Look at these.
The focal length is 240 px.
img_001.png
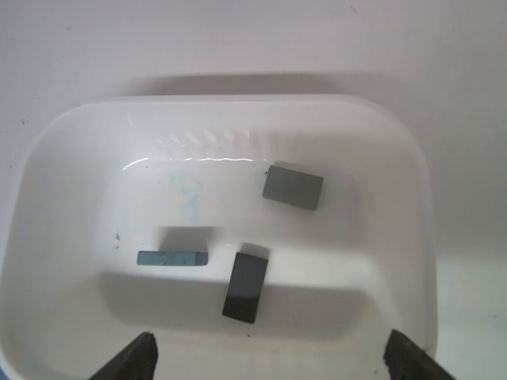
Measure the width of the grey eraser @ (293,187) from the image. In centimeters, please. approximately 2.6 cm
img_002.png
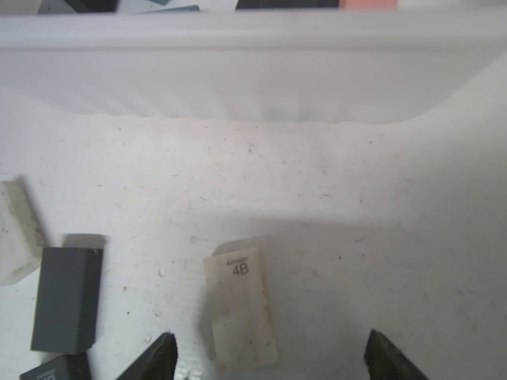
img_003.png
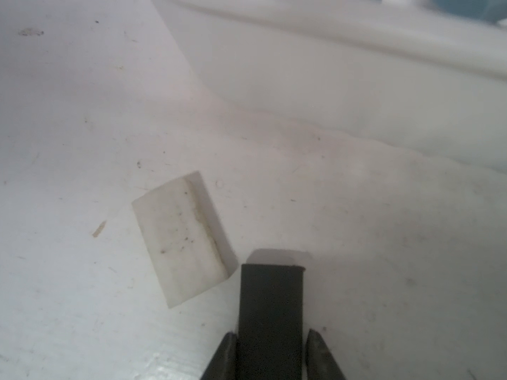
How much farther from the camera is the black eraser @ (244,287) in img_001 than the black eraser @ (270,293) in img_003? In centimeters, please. 8.4 cm
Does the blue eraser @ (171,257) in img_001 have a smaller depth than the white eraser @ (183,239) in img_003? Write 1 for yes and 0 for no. 0
